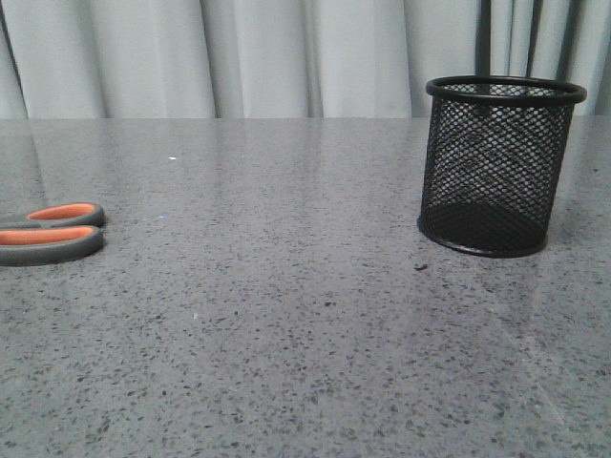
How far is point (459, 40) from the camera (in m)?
0.664
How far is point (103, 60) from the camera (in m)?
0.685
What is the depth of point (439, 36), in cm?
67.2
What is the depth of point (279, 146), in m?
0.691
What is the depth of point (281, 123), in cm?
67.8
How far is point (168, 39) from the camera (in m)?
0.627
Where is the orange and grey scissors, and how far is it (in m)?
(61, 233), 0.302 m
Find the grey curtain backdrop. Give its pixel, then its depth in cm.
(83, 58), 64.3 cm
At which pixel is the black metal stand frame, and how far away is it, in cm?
(571, 36), 70.7 cm
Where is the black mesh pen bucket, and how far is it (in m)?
(496, 144), 0.262 m
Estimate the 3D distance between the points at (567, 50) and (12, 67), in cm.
80.6
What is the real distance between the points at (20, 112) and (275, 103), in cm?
36.2
